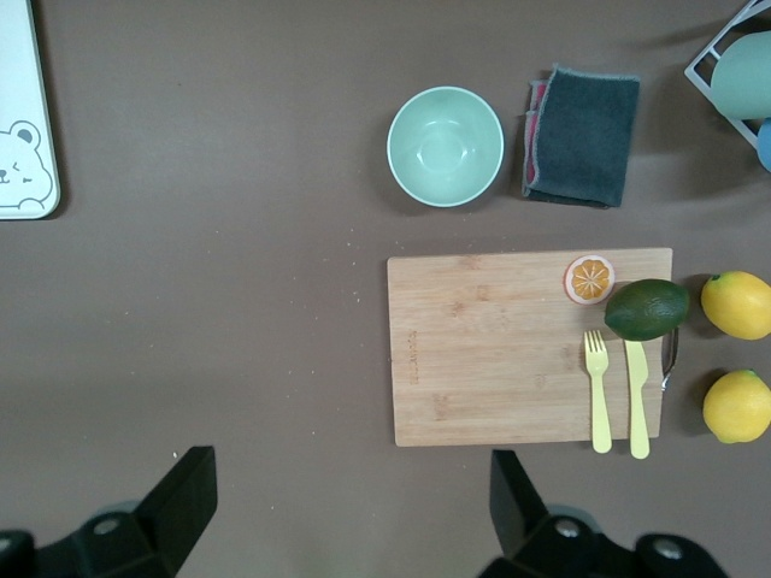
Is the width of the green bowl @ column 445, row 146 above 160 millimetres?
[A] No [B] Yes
[A]

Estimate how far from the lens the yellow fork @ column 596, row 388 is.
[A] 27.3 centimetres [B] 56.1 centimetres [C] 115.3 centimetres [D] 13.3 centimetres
[B]

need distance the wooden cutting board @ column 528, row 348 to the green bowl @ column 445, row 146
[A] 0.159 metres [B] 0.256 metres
[B]

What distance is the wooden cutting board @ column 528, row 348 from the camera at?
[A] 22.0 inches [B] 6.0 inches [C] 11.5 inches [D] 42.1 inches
[A]

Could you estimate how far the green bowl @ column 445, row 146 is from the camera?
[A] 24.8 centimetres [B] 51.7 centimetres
[B]

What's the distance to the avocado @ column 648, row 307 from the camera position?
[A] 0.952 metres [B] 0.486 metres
[B]

